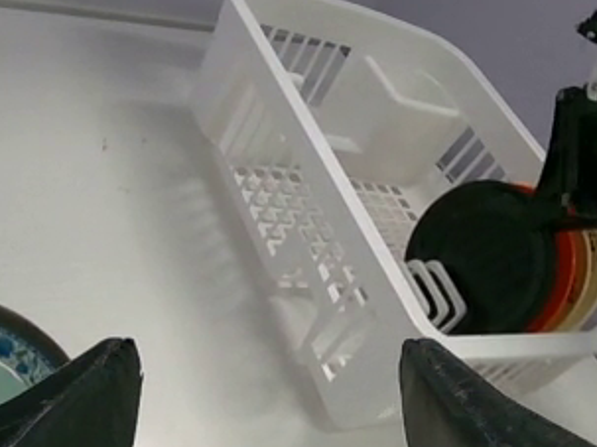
Estimate the extra distance from the camera to the spot at pixel (402, 247) compared with the spot at pixel (117, 166). Use a full sentence.
The distance from the camera to the spot at pixel (402, 247) exceeds that to the spot at pixel (117, 166) by 11.7 centimetres.
Is the gap between the camera and the spot at pixel (564, 32) smaller than 200 centimetres?
yes
Quick sanity check: the spot at pixel (578, 412) more than 40 centimetres out from the camera?
yes
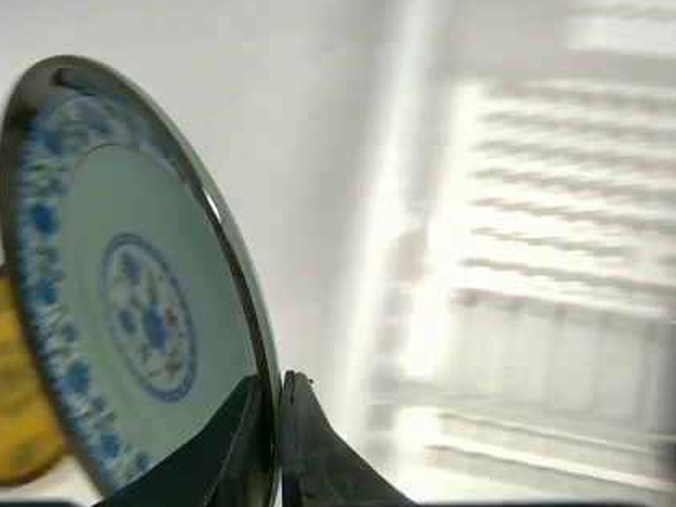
Estimate the extra distance from the camera to the spot at pixel (556, 464) compared with the spot at pixel (51, 336). Use a full sentence.
The distance from the camera to the spot at pixel (556, 464) exceeds that to the spot at pixel (51, 336) by 16.5 centimetres.
Is the gap between the camera and the spot at pixel (615, 467) smaller than 70 centimetres?
yes
Quick sanity check: the spot at pixel (615, 54) more than 65 centimetres out from the camera?
no
